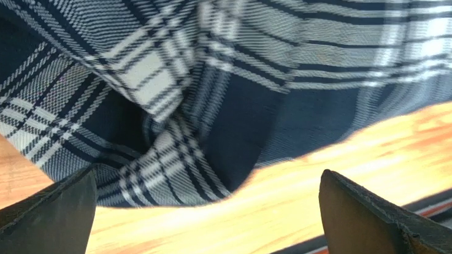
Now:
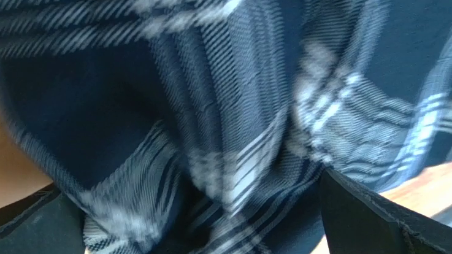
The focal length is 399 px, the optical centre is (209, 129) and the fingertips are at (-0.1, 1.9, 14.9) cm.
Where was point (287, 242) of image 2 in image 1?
[228, 161]
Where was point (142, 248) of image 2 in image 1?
[84, 150]
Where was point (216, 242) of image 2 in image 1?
[161, 151]
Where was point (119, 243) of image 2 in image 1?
[56, 147]
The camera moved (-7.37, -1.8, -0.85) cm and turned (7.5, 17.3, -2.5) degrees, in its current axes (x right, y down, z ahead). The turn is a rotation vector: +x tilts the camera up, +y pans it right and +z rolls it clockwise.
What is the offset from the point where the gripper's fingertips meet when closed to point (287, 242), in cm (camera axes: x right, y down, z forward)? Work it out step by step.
Match in image 1: (228, 161)
Lens distortion: small
With the camera's turn undone = (228, 161) rotated by (-7.5, -17.3, 2.5) degrees = (102, 215)
Disparity in x = 102 - 287 = -185 px
Pixels from centre = 102 - 209 = -107 px
Depth = (focal length · move right - pixels from centre · move ahead) / disparity = (399 · (-7.37) - (-107) · (-0.85)) / (-185) = (-2940.63 - 90.95) / (-185) = -3031.58 / (-185) = 16.4 cm
Right of the camera = (x - centre x) · depth / focal length = (287 - 209) · 16.4 / 399 = 3.2 cm
Down from the camera = (y - centre y) · depth / focal length = (242 - 129) · 16.4 / 399 = 4.6 cm
Offset = (right, down, depth) - fingertips = (3.2, 4.6, 16.4) - (-0.1, 1.9, 14.9) = (3.3, 2.7, 1.5) cm
Would closing now pinch that exact spot? no
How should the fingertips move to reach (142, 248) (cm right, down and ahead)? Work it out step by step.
Match in image 1: (84, 150)
Lens distortion: small
With the camera's turn undone = (84, 150) rotated by (-7.5, -17.3, 2.5) degrees = (-73, 202)
Disparity in x = -73 - 142 = -215 px
Pixels from centre = -73 - 209 = -282 px
Depth = (focal length · move right - pixels from centre · move ahead) / disparity = (399 · (-7.37) - (-282) · (-0.85)) / (-215) = (-2940.63 - 239.7) / (-215) = -3180.33 / (-215) = 14.8 cm
Right of the camera = (x - centre x) · depth / focal length = (142 - 209) · 14.8 / 399 = -2.5 cm
Down from the camera = (y - centre y) · depth / focal length = (248 - 129) · 14.8 / 399 = 4.4 cm
Offset = (right, down, depth) - fingertips = (-2.5, 4.4, 14.8) - (-0.1, 1.9, 14.9) = (-2.4, 2.5, -0.1) cm
Would closing now pinch that exact spot? maybe
